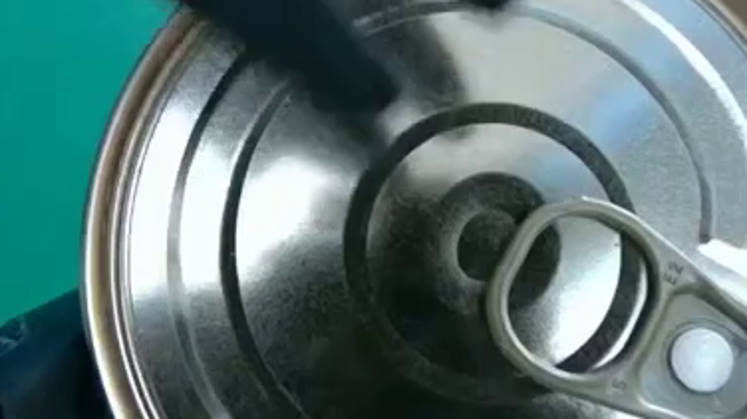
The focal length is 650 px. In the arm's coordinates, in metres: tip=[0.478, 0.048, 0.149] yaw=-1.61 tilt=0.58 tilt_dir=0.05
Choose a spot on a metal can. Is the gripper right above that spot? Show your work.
Metal can: at (322, 398)
Spot straight below the gripper: (466, 273)
Gap right in the image ≈ -0.017 m
Gap up in the image ≈ -0.016 m
Image right, in the arm's axes = (cos(yaw), sin(yaw)) = (cos(-1.61), sin(-1.61)) = (-0.039, -0.999)
Image up, in the arm's axes = (-sin(yaw), cos(yaw)) = (0.999, -0.039)
Move = gap right × image right + gap up × image up = -0.017 × (-0.039, -0.999) + (-0.016) × (0.999, -0.039) = (-0.015, 0.018) m
Goal = tip + move = (0.478, 0.048) + (-0.015, 0.018) = (0.463, 0.066) m
Length of the move = √((-0.015)² + 0.018²) = 0.023 m
Lined up (within 0.02 m)? 0.023 ≥ 0.02, so no
